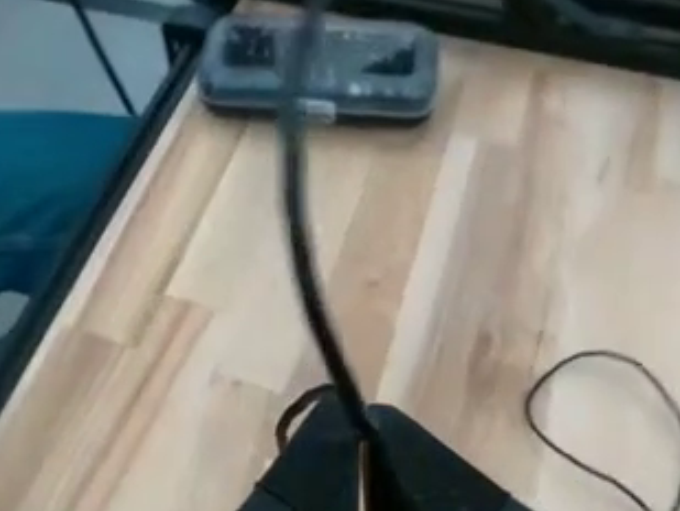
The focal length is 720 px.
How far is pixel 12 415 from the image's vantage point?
0.35 m

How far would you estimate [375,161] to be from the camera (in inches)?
18.38

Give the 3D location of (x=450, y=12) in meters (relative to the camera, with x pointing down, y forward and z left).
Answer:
(-0.173, 0.529, -0.078)

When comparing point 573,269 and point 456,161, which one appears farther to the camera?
point 456,161

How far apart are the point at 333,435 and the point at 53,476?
0.30m

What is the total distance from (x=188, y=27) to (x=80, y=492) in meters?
0.34

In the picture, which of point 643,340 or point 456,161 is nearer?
point 643,340

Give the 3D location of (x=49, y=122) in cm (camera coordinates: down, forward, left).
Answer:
(-11.2, 59.3, 24.5)

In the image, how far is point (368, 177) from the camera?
459 mm

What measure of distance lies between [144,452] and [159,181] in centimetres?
17.9

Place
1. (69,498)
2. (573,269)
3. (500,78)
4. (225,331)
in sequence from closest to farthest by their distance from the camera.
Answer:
1. (69,498)
2. (225,331)
3. (573,269)
4. (500,78)

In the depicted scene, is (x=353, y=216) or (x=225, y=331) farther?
(x=353, y=216)

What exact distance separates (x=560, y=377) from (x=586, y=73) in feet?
0.80

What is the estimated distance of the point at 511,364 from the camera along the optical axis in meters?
0.39

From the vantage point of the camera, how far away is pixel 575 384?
0.38 metres

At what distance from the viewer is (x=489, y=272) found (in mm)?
420

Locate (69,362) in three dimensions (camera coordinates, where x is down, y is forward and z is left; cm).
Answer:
(5.8, 37.5, 14.7)

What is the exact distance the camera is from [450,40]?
0.54 metres

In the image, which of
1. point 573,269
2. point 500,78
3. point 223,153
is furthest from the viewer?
point 500,78

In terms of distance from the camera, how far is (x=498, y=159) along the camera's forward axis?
47.2 cm

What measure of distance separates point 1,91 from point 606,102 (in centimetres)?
139.3

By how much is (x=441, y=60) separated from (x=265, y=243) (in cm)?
20.2

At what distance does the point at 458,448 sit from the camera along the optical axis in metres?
0.36
